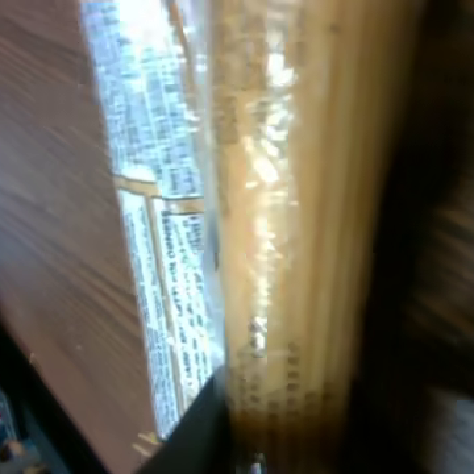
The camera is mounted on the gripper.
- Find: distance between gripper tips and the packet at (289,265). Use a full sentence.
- Distance from the claw tips to the packet at (289,265) is estimated at 4.4 cm.
